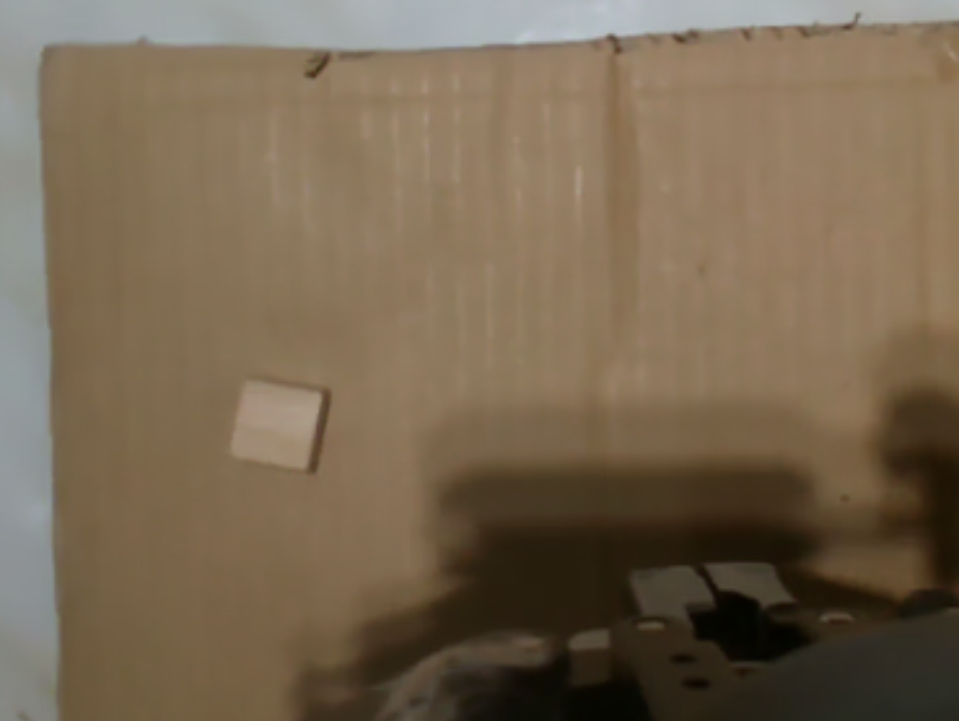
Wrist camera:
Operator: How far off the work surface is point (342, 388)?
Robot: Roughly 0.0 cm.
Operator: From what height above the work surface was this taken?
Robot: Roughly 30.9 cm.
